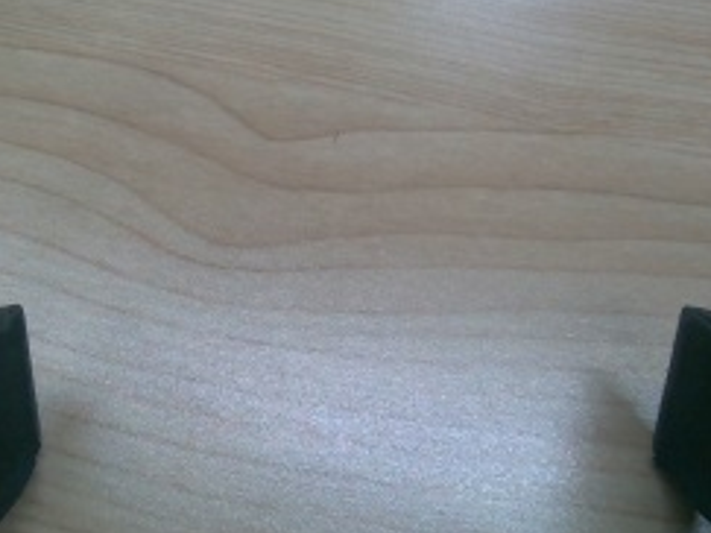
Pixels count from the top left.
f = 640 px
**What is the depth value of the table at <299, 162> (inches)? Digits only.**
4.8

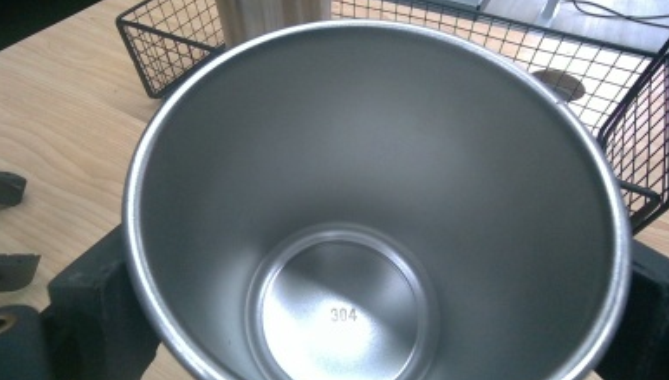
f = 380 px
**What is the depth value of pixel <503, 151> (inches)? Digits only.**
3.5

